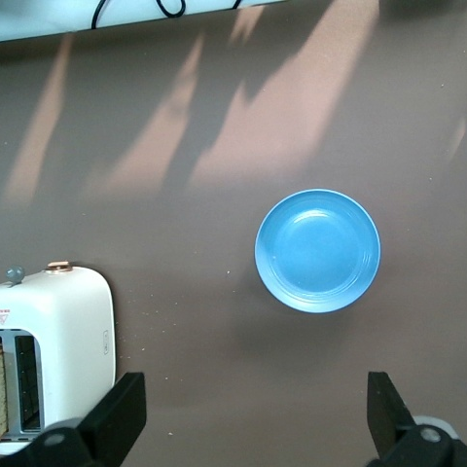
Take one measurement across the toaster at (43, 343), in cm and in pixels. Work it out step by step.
Actual size ~ 20.8 cm
Opposite edges: (21, 270), (67, 420)
Size in pixels = sqrt((67 - 21)**2 + (420 - 270)**2) = 157 px
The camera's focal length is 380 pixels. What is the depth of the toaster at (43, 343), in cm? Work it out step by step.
Distance from the camera = focal length * actual size / size in pixels = 380 * 20.8 / 157 = 50.3 cm
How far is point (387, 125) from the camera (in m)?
0.61
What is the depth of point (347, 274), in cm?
61.7
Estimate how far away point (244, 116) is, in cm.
60.9
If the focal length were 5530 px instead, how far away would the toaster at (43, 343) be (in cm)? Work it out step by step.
Distance from the camera = focal length * actual size / size in pixels = 5530 * 20.8 / 157 = 732.6 cm
